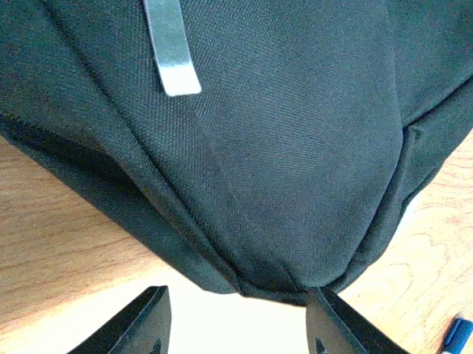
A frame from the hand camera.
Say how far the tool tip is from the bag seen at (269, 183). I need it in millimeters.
About 38 mm.
